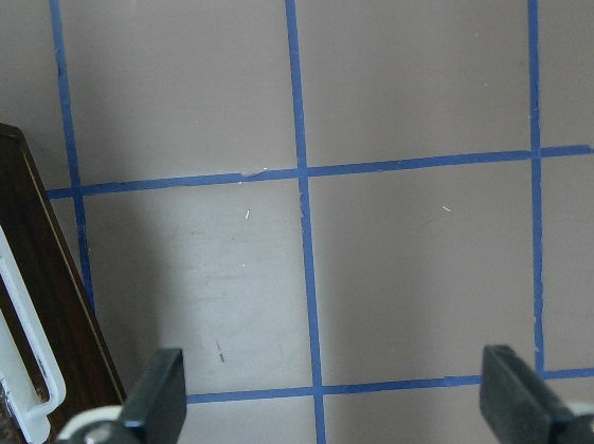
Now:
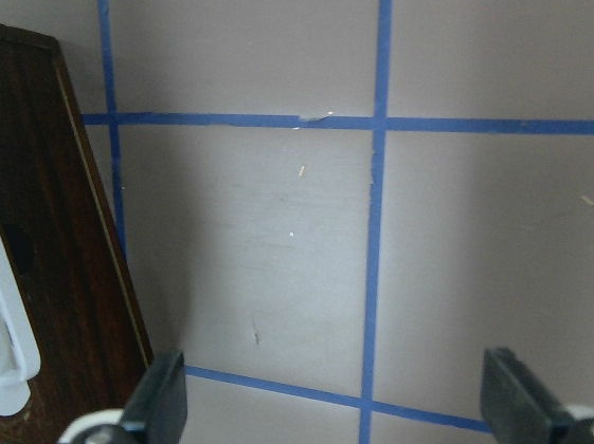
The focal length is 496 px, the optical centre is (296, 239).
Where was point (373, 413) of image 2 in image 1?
[324, 397]
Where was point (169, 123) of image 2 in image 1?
[131, 189]
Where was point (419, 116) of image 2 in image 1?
[329, 165]
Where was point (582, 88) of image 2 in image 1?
[431, 137]
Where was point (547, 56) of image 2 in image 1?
[407, 119]
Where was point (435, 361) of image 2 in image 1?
[367, 344]
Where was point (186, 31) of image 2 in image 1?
[141, 116]
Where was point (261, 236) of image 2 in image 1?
[218, 271]
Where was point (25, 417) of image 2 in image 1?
out of view
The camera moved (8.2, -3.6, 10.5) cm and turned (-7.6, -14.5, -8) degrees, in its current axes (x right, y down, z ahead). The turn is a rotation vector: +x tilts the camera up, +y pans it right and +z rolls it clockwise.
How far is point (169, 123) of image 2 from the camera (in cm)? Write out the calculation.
In image 1: (131, 189)
Lens distortion: small
Corrected for the turn = (131, 189) rotated by (7.6, 14.5, 8) degrees = (272, 112)
Parallax in x = 272 - 169 = 103 px
Pixels from centre = 272 - 296 = -24 px
Depth = (focal length * move right - pixels from centre * move ahead) / parallax = (496 * 8.2 - (-24) * 10.5) / 103 = (4067.2 - (-252)) / 103 = 4319.2 / 103 = 41.9 cm
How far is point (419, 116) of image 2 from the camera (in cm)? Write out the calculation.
In image 1: (329, 165)
Lens distortion: small
Corrected for the turn = (329, 165) rotated by (7.6, 14.5, 8) degrees = (479, 105)
Parallax in x = 479 - 419 = 60 px
Pixels from centre = 479 - 296 = 183 px
Depth = (focal length * move right - pixels from centre * move ahead) / parallax = (496 * 8.2 - 183 * 10.5) / 60 = (4067.2 - 1921.5) / 60 = 2145.7 / 60 = 35.8 cm
